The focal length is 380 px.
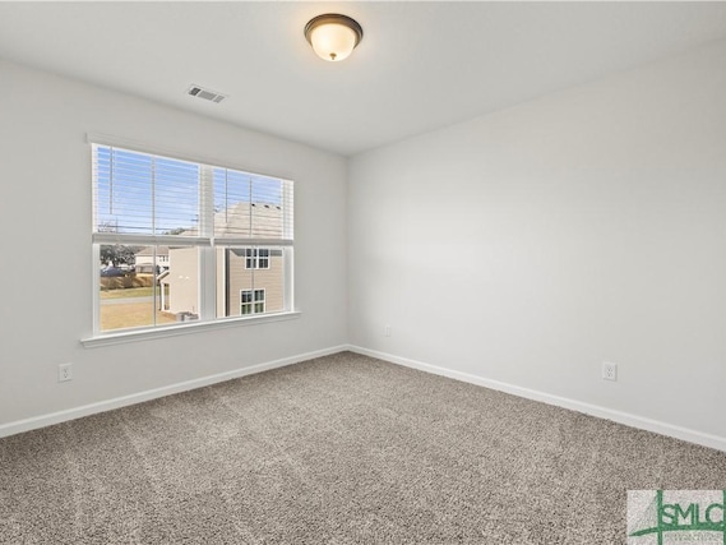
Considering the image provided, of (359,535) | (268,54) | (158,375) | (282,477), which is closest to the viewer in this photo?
(359,535)

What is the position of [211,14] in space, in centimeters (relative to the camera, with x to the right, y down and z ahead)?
(-84, -142, 205)

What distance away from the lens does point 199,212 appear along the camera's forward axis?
11.5 feet

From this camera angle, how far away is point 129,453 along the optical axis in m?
2.27

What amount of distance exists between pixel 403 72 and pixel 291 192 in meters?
1.96

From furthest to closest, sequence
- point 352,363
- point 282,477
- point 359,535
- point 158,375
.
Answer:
point 352,363, point 158,375, point 282,477, point 359,535

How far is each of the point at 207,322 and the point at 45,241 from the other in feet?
4.55

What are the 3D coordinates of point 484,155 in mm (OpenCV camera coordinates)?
(1118, -1088, 3536)

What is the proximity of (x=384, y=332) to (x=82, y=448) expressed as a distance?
9.77 ft

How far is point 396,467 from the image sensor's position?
7.12 ft

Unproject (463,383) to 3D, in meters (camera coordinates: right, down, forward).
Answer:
(0.96, 1.06, 3.65)

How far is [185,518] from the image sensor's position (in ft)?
5.61

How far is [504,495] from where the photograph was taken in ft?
6.33

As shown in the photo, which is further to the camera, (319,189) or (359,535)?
(319,189)

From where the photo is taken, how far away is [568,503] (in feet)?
6.16

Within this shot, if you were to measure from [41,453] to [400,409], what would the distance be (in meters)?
2.40

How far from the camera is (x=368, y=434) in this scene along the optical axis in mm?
2579

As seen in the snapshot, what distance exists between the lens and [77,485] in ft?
6.35

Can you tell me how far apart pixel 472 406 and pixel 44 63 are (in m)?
4.00

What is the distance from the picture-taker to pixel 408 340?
4.21m

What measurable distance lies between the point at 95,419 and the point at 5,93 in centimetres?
234

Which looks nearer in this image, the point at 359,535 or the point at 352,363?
the point at 359,535

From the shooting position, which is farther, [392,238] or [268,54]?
[392,238]
